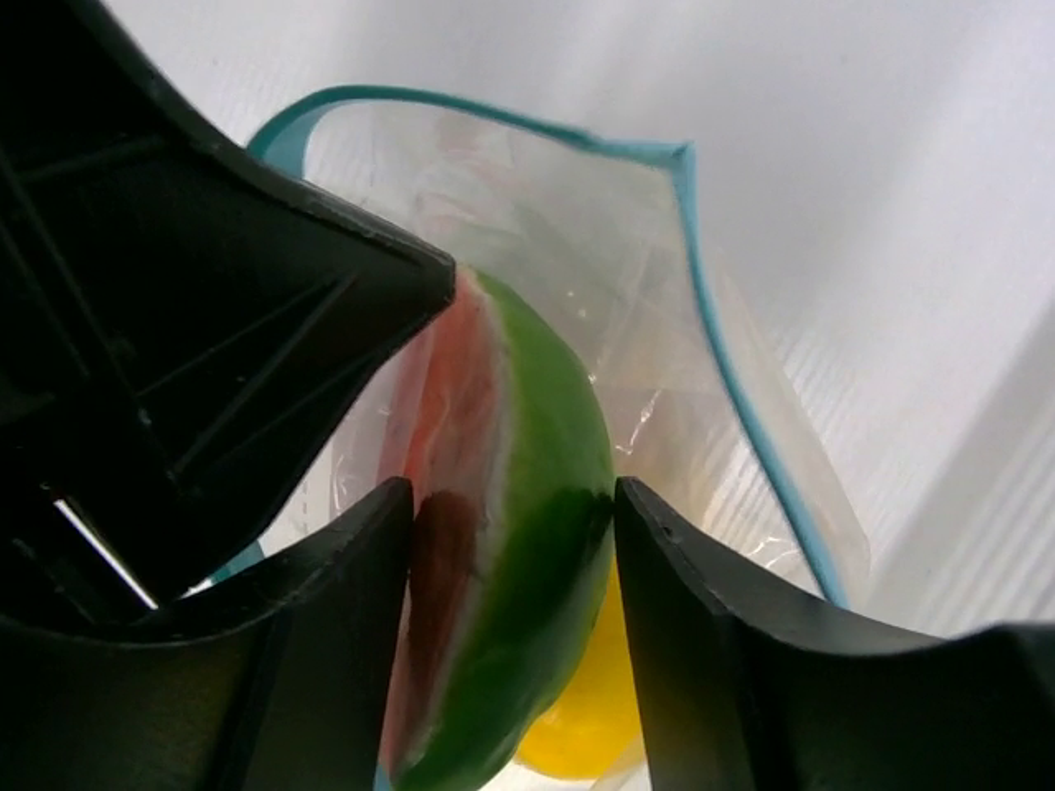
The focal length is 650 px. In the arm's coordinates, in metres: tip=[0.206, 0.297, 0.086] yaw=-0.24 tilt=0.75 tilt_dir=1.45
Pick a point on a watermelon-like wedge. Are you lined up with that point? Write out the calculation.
Watermelon-like wedge: at (497, 437)
Going straight down, the gripper lands at: (511, 488)
Error right in the picture ≈ 0.001 m
Error up in the picture ≈ 0.018 m
Picture right, in the arm's axes = (cos(yaw), sin(yaw)) = (cos(-0.24), sin(-0.24)) = (0.971, -0.238)
Picture up, in the arm's axes = (-sin(yaw), cos(yaw)) = (0.238, 0.971)
Move = error right × picture right + error up × picture up = 0.001 × (0.971, -0.238) + 0.018 × (0.238, 0.971) = (0.005, 0.017) m
New position = tip + move = (0.206, 0.297) + (0.005, 0.017) = (0.211, 0.314) m
Length of the move = √(0.005² + 0.017²) = 0.018 m
Lined up (within 0.02 m)? 0.018 < 0.02, so yes
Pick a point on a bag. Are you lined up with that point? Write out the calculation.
Bag: at (581, 218)
Going straight down, the gripper lands at: (511, 488)
Error right in the picture ≈ 0.014 m
Error up in the picture ≈ 0.071 m
Picture right, in the arm's axes = (cos(yaw), sin(yaw)) = (cos(-0.24), sin(-0.24)) = (0.971, -0.238)
Picture up, in the arm's axes = (-sin(yaw), cos(yaw)) = (0.238, 0.971)
Move = error right × picture right + error up × picture up = 0.014 × (0.971, -0.238) + 0.071 × (0.238, 0.971) = (0.030, 0.066) m
New position = tip + move = (0.206, 0.297) + (0.030, 0.066) = (0.236, 0.363) m
Length of the move = √(0.030² + 0.066²) = 0.072 m
Lined up (within 0.02 m)? 0.072 ≥ 0.02, so no
